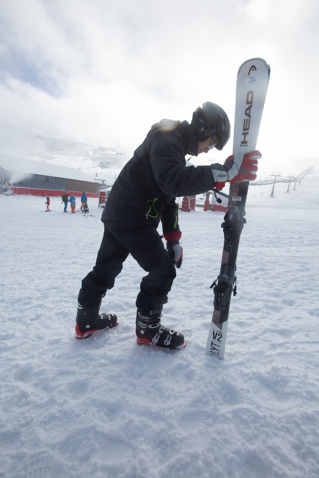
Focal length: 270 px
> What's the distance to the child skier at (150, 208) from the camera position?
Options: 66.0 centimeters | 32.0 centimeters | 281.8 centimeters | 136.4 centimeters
136.4 centimeters
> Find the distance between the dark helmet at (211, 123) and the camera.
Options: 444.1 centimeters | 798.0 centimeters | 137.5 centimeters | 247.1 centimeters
137.5 centimeters
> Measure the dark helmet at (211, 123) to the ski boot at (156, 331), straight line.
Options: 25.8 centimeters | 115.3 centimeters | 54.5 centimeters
115.3 centimeters
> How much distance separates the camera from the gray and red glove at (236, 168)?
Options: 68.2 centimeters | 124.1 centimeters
124.1 centimeters
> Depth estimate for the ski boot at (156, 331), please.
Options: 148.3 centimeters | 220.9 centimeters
148.3 centimeters
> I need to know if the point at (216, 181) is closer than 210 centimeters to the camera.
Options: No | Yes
Yes
